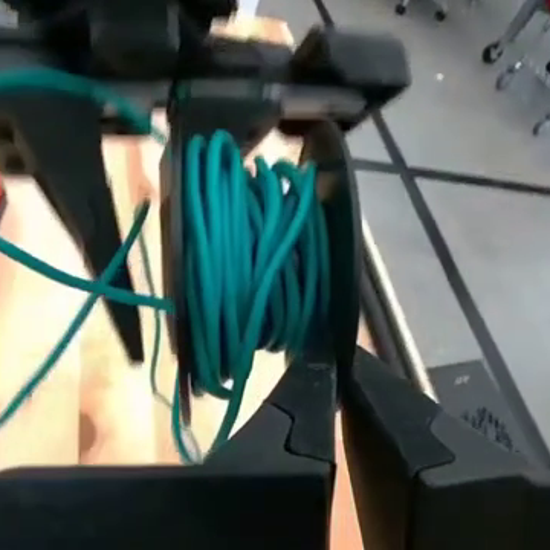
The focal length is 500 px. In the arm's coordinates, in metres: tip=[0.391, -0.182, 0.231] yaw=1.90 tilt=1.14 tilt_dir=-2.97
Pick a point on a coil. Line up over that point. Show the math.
Coil: at (243, 262)
Going straight down, the gripper lands at: (338, 362)
Gap right in the image: about -0.024 m
Gap up in the image: about 0.017 m
Image right, in the arm's axes = (cos(yaw), sin(yaw)) = (cos(1.90), sin(1.90)) = (-0.323, 0.946)
Image up, in the arm's axes = (-sin(yaw), cos(yaw)) = (-0.946, -0.323)
Move = gap right * image right + gap up * image up = -0.024 * (-0.323, 0.946) + 0.017 * (-0.946, -0.323) = (-0.008, -0.028) m
Goal = tip + move = (0.391, -0.182) + (-0.008, -0.028) = (0.383, -0.210) m
Distance to move = sqrt((-0.008)^2 + (-0.028)^2) = 0.029 m
Lined up already (within 0.02 m)? 0.029 >= 0.02, so no
